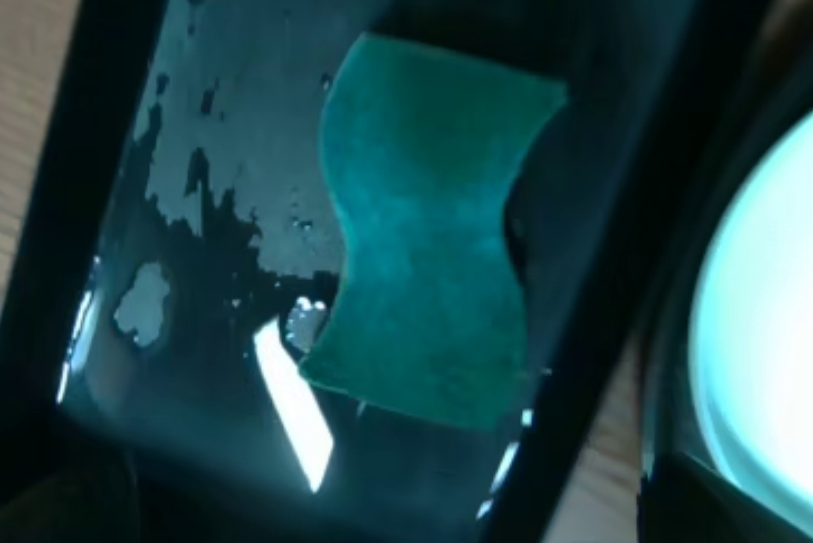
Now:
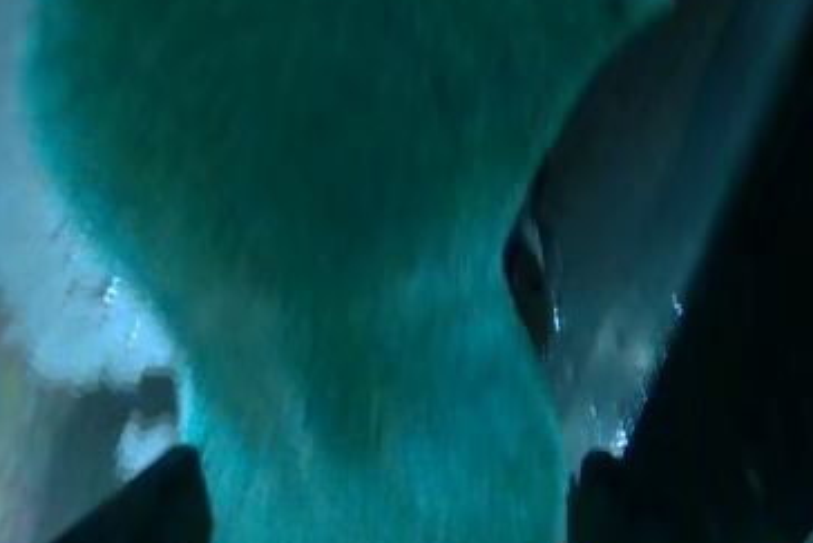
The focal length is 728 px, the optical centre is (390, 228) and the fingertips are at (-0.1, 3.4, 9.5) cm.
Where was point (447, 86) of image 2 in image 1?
[484, 127]
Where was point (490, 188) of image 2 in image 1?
[498, 173]
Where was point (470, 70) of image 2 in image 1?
[493, 122]
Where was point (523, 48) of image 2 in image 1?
[512, 122]
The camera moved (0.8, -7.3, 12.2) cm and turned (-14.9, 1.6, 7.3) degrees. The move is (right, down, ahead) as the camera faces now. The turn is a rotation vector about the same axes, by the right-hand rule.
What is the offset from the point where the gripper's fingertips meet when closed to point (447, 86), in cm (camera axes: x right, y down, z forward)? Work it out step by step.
Match in image 1: (484, 127)
Lens distortion: small
Corrected for the turn = (484, 127) rotated by (14.9, -1.6, -7.3) degrees = (442, -88)
Disparity in y = -88 - 86 = -174 px
Pixels from centre = -88 - 228 = -316 px
Depth = (focal length * move down - pixels from centre * move ahead) / disparity = (728 * (-7.3) - (-316) * 12.2) / (-174) = (-5314.4 - (-3855.2)) / (-174) = -1459.2 / (-174) = 8.4 cm
Right of the camera = (x - centre x) * depth / focal length = (447 - 390) * 8.4 / 728 = 0.7 cm
Down from the camera = (y - centre y) * depth / focal length = (86 - 228) * 8.4 / 728 = -1.6 cm
Offset = (right, down, depth) - fingertips = (0.7, -1.6, 8.4) - (-0.1, 3.4, 9.5) = (0.8, -5.0, -1.1) cm
Between the fingers? no
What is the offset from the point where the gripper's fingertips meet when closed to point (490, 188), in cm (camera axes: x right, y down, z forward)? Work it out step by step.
Match in image 1: (498, 173)
Lens distortion: small
Corrected for the turn = (498, 173) rotated by (14.9, -1.6, -7.3) degrees = (462, -38)
Disparity in y = -38 - 188 = -226 px
Pixels from centre = -38 - 228 = -266 px
Depth = (focal length * move down - pixels from centre * move ahead) / disparity = (728 * (-7.3) - (-266) * 12.2) / (-226) = (-5314.4 - (-3245.2)) / (-226) = -2069.2 / (-226) = 9.2 cm
Right of the camera = (x - centre x) * depth / focal length = (490 - 390) * 9.2 / 728 = 1.3 cm
Down from the camera = (y - centre y) * depth / focal length = (188 - 228) * 9.2 / 728 = -0.5 cm
Offset = (right, down, depth) - fingertips = (1.3, -0.5, 9.2) - (-0.1, 3.4, 9.5) = (1.4, -3.9, -0.3) cm
Between the fingers? no
